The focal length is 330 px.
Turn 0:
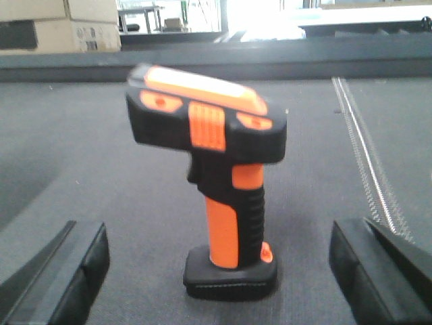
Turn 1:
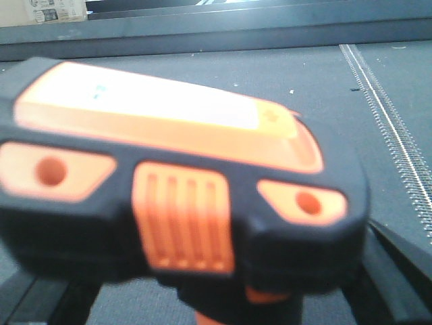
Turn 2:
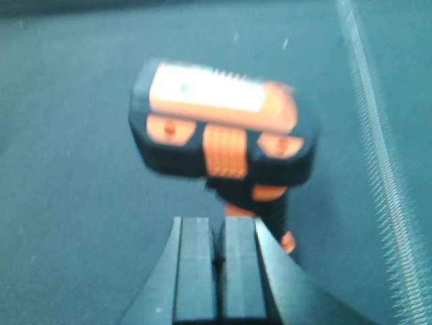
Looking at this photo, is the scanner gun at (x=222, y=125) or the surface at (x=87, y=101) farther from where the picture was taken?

surface at (x=87, y=101)

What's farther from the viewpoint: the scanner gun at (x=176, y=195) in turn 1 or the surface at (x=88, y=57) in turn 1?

surface at (x=88, y=57) in turn 1

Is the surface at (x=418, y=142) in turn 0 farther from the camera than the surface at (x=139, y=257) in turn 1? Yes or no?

yes

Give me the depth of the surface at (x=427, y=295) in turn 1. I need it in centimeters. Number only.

7.8

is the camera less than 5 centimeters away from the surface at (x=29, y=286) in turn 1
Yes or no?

no

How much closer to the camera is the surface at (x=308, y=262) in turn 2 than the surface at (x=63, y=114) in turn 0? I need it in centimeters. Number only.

40.7

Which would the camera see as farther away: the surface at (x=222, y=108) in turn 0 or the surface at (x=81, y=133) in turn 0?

surface at (x=81, y=133) in turn 0

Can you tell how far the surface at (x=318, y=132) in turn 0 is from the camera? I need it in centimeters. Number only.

52.5

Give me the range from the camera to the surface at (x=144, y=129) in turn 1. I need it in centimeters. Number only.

6.4

